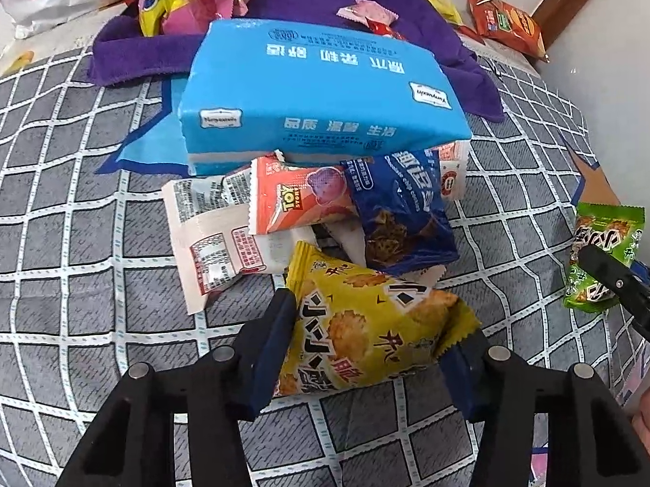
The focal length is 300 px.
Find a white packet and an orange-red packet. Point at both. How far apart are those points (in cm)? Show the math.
White packet: pixel (208, 240), depth: about 12.4 cm
Orange-red packet: pixel (296, 196), depth: about 13.6 cm
Difference across the image: about 4.4 cm
Depth difference = 13.6 - 12.4 = 1.2 cm
Total distance = sqrt(difference across the image^2 + depth difference^2) = sqrt(4.4^2 + 1.2^2) = 4.6 cm
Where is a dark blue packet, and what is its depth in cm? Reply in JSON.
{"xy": [400, 212], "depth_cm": 13.5}
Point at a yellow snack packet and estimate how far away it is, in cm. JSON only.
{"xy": [366, 320], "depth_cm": 9.8}
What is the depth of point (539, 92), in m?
0.368
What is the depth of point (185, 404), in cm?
6.1
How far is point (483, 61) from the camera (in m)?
0.325
